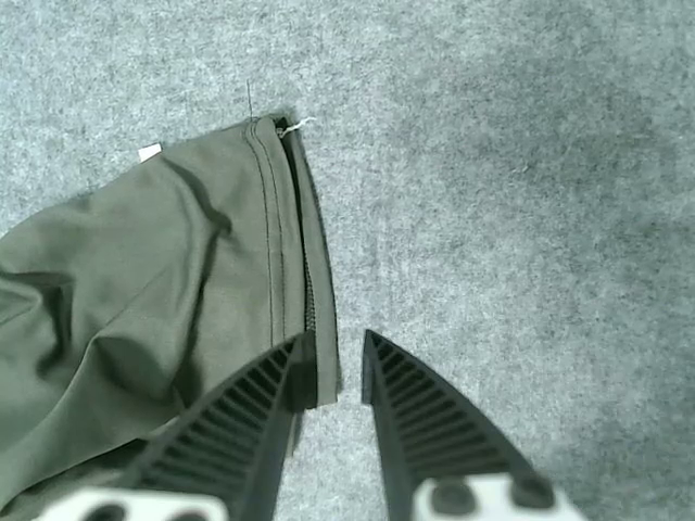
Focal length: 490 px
What's the distance from my viewpoint to pixel column 633, row 443? In centimetres, please. Number only.
Answer: 24.7
Kindly provide the distance between pixel column 163, row 250 and pixel column 566, row 266. In centimetres, please. Number only.
Answer: 21.0
Camera distance of pixel column 605, row 409? In centimetres, please. Number only.
Answer: 24.8
Verify: pixel column 163, row 250 has smaller depth from the camera than pixel column 270, row 431. True or false?
Answer: false
What's the as-the-crow-flies distance from pixel column 285, row 254 to pixel column 219, row 216? In centimetres, please. Number only.
Answer: 4.1
What is the distance between pixel column 605, row 409 and pixel column 633, row 443, measured point to point? In centimetres, please. Number only.
Answer: 2.2
